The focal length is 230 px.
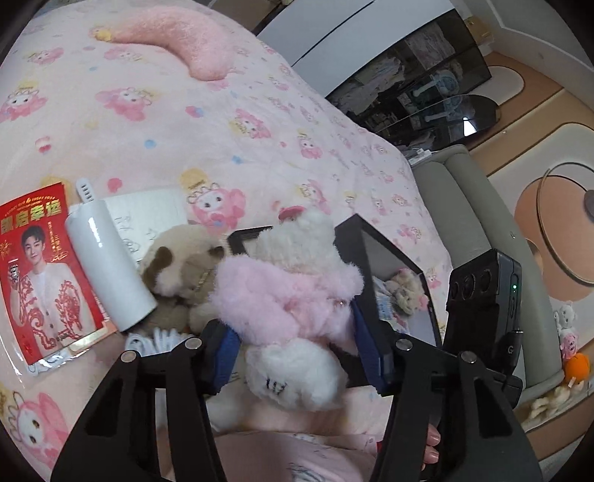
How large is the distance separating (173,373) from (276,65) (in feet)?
3.187

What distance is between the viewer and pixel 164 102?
10.10 inches

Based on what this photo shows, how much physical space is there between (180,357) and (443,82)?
7.731 feet

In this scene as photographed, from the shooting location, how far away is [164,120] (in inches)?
9.79

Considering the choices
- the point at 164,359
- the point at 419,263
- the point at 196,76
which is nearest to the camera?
the point at 164,359

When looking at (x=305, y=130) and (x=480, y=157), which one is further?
(x=480, y=157)

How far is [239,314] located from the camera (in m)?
0.092

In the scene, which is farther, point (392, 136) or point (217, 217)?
point (392, 136)

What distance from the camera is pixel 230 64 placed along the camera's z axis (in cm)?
40.1

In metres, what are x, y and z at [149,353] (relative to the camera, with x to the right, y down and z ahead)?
(-0.114, 0.087, 0.136)

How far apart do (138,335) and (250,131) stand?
14.72 inches

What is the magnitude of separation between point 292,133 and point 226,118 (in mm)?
184

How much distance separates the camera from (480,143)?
1188 mm

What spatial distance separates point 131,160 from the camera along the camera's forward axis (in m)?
0.198

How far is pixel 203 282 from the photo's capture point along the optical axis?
0.577 ft

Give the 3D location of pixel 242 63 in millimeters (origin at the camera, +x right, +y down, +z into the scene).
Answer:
(-167, -551, 542)

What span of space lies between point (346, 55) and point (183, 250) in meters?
1.886

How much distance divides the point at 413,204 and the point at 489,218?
0.568 meters

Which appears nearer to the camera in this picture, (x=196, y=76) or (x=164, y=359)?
(x=164, y=359)

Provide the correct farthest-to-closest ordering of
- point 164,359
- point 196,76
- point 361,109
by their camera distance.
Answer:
point 361,109, point 196,76, point 164,359

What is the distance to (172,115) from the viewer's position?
0.858 feet

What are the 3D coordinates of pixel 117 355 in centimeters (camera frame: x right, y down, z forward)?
(-14.3, 9.2, 12.4)

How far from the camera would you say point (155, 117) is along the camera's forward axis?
0.780 feet
